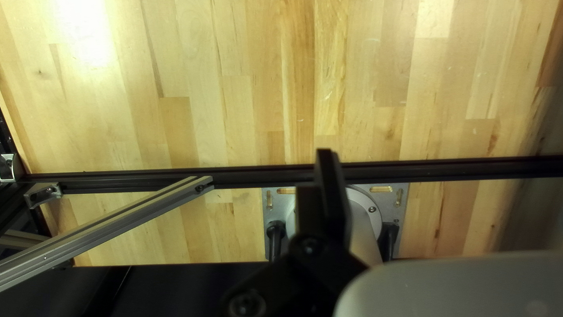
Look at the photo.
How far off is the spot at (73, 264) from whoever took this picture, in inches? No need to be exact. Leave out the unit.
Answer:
23
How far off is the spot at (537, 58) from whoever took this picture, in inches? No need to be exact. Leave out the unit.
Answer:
18
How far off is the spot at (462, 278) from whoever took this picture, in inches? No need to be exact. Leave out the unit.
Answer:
3
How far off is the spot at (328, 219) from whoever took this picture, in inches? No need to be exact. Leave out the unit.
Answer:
4
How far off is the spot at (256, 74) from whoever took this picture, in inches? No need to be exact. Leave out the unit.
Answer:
18
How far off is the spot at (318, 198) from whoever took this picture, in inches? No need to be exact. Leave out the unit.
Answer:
5
